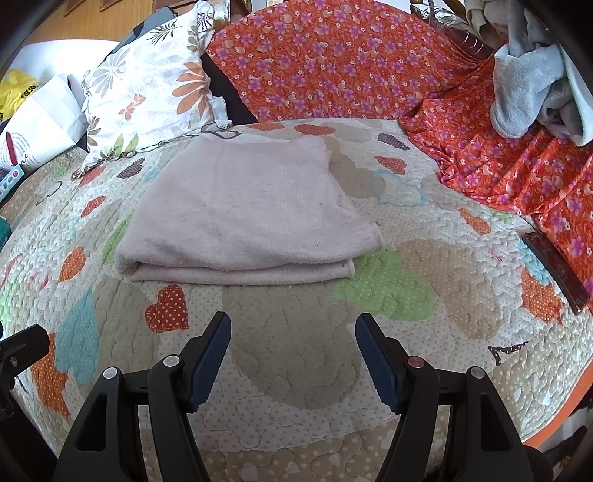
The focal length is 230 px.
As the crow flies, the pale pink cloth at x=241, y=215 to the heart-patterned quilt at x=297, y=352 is 11 cm.
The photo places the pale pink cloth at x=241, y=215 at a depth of 18 cm.
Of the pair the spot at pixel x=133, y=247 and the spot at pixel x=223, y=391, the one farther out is the spot at pixel x=133, y=247.
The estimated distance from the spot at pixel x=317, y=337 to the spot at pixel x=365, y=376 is 4 cm.
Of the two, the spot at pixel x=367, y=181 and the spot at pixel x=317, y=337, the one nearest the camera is the spot at pixel x=317, y=337.
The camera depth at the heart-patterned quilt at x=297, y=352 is 14 cm.
